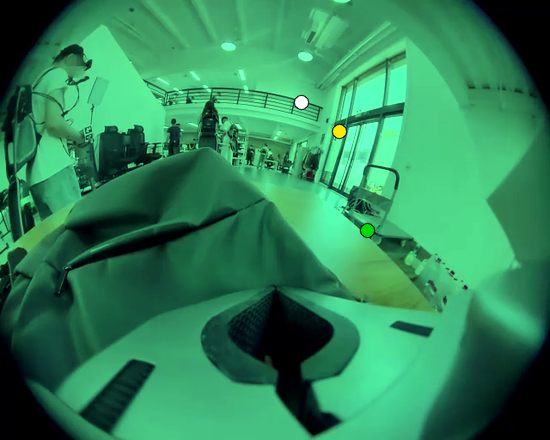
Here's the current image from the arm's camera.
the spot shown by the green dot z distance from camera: 1.52 m
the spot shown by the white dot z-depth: 4.41 m
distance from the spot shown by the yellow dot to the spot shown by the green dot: 4.68 m
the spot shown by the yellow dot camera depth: 4.15 m
